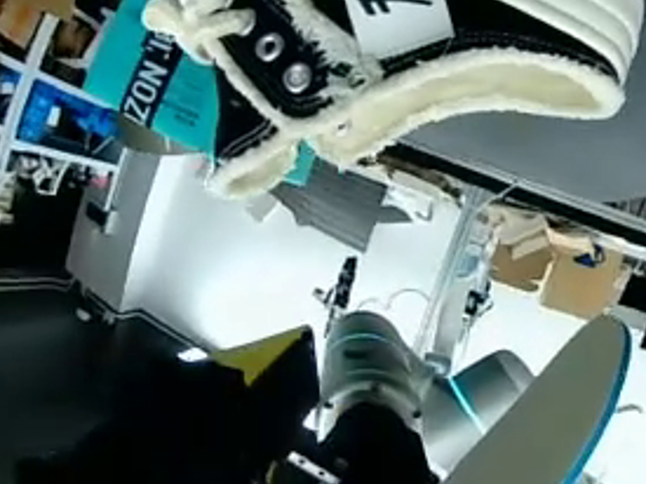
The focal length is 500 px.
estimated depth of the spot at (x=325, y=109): 167 millimeters
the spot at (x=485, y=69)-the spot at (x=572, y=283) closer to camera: The spot at (x=485, y=69)
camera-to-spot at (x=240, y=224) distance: 3928 millimeters
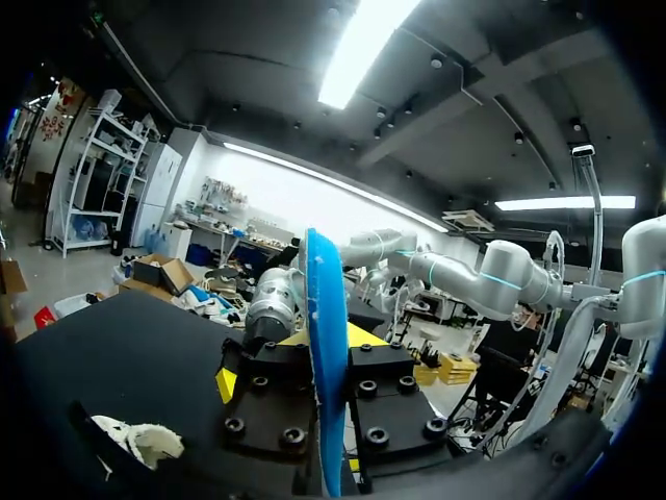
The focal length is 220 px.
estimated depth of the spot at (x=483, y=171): 3358 millimeters
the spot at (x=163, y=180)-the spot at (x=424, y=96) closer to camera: The spot at (x=424, y=96)
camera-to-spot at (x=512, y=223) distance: 4097 millimeters
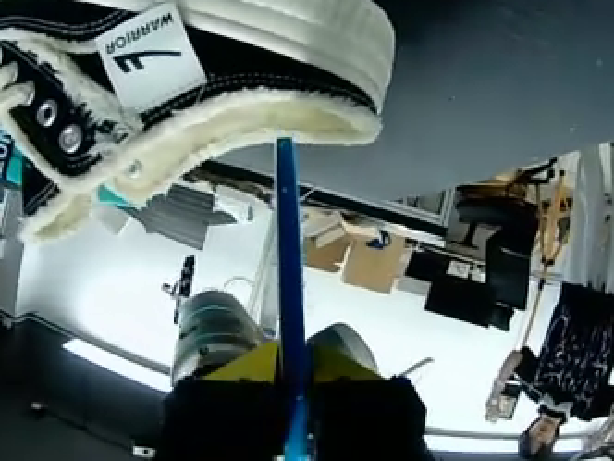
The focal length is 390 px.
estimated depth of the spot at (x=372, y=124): 152 millimeters
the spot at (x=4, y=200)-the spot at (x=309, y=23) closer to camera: The spot at (x=309, y=23)
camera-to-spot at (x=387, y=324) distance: 3381 millimeters
